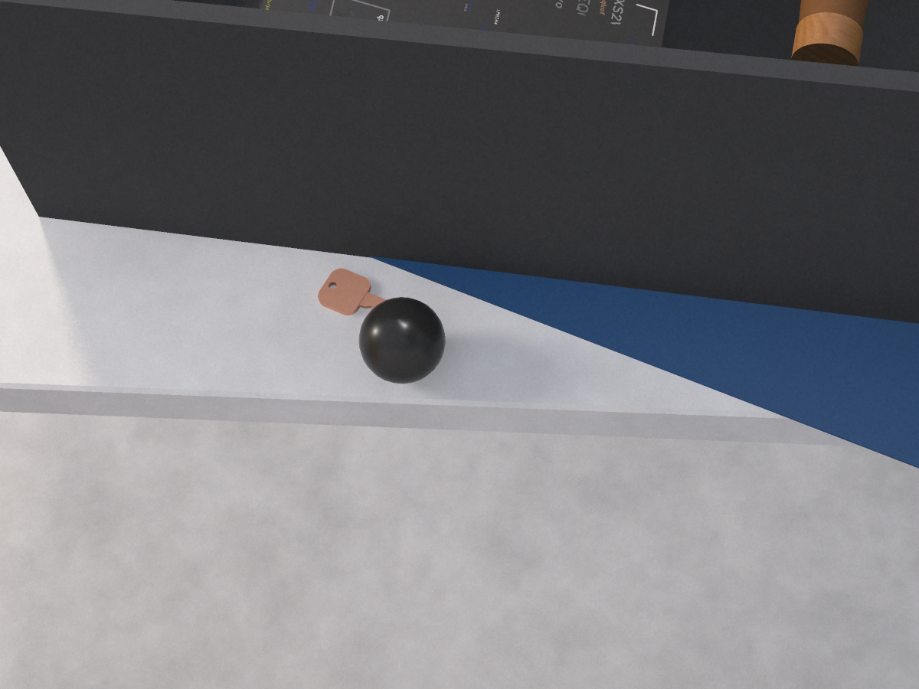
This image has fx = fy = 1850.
From where this photo was taken, how far away is the key @ 347,292?
Estimated at 88.6 centimetres.
Tell me the distance between the key @ 347,292 and the ball @ 402,340.
Somewhere around 6.7 centimetres.
How far is the ball @ 402,340 from me, looking through this camera?
Maybe 82.9 centimetres.
